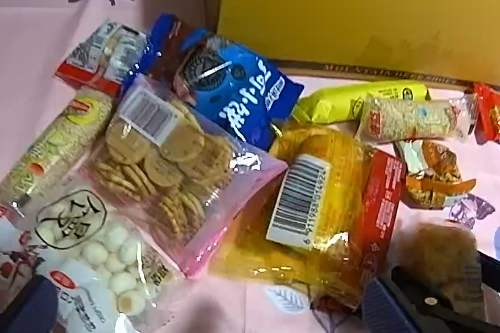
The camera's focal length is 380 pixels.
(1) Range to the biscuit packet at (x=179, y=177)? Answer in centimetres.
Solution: 20.6 centimetres from the camera.
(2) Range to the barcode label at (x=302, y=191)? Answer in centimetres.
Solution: 20.3 centimetres from the camera.
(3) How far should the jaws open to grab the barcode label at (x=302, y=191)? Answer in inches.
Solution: roughly 0.9 inches
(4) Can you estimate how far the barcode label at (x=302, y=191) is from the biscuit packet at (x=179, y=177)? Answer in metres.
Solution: My estimate is 0.068 metres.
